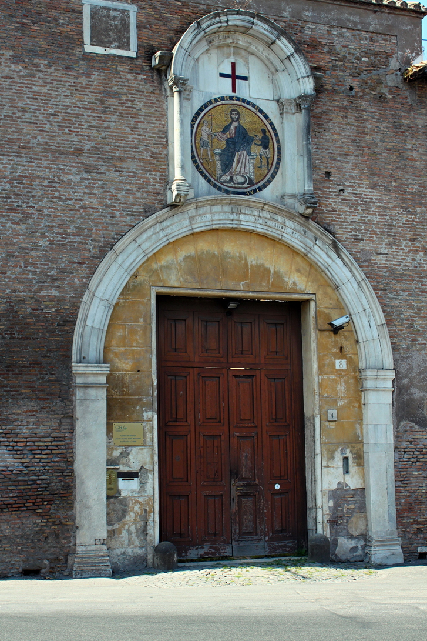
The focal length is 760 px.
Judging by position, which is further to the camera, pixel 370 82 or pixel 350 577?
pixel 370 82

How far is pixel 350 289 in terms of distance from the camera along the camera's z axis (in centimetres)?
1130

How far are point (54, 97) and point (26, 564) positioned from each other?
5.98 meters

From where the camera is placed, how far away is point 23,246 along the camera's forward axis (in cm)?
980

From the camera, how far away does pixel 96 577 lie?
9383 mm

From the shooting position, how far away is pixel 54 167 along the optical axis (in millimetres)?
10055

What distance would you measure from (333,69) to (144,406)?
5.91 m

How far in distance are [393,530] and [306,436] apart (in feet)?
5.84

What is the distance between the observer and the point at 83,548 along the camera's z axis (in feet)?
31.2

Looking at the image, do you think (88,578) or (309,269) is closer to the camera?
(88,578)

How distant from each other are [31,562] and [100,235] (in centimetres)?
422

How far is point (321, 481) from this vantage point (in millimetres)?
10827

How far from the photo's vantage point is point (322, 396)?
11.0 metres

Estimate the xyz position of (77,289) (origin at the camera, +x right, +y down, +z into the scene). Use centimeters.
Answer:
(-177, -40, 998)

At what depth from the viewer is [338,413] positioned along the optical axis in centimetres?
1105

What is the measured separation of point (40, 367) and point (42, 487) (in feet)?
4.88

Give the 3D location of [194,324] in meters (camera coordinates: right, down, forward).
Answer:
(-0.27, 0.06, 10.87)

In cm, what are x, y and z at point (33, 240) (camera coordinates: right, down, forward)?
(-233, -103, 985)

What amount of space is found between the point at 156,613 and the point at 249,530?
360cm

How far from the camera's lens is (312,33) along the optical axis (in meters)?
11.6
